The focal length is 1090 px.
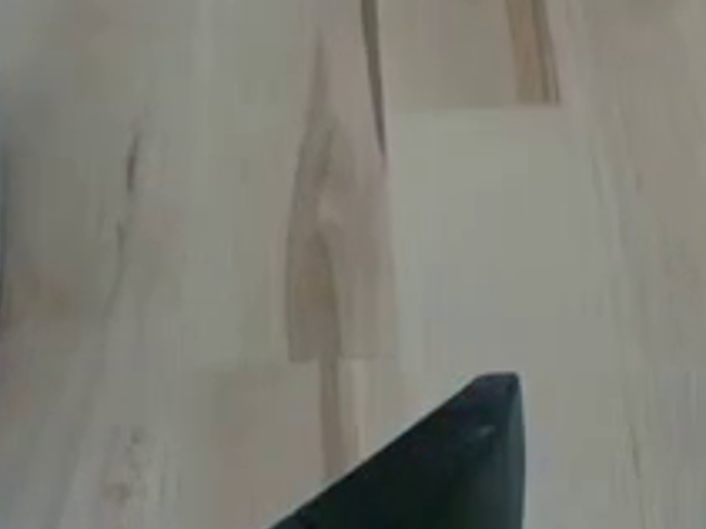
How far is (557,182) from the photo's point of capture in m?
0.253

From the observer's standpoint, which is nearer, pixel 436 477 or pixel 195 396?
pixel 436 477

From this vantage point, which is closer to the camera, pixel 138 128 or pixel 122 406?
pixel 122 406

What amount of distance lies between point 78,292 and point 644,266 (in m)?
0.121

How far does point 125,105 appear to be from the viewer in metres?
0.270

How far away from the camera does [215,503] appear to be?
0.724 feet

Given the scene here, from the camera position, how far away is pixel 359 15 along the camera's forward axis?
281mm

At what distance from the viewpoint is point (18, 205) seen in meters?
0.258

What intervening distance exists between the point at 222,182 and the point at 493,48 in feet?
0.245

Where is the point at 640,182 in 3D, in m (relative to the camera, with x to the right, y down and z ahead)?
(0.068, -0.020, 0.252)

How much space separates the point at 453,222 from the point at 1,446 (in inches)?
3.95

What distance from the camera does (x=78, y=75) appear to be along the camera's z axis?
275mm

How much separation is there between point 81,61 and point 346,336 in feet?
0.318

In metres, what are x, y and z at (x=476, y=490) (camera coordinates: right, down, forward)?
(0.009, 0.017, 0.082)

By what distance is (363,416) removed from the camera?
8.95 inches

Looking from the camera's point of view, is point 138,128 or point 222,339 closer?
point 222,339

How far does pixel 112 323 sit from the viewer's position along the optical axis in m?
0.242

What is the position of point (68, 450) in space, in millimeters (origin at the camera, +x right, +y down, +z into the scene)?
(-52, 36, 229)

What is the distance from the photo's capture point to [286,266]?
246 mm

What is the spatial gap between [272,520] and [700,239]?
11.2cm

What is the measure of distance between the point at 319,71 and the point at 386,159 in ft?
0.100

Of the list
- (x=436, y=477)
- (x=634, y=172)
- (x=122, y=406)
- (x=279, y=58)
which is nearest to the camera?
(x=436, y=477)

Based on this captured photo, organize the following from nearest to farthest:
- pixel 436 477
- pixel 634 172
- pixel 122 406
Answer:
1. pixel 436 477
2. pixel 122 406
3. pixel 634 172
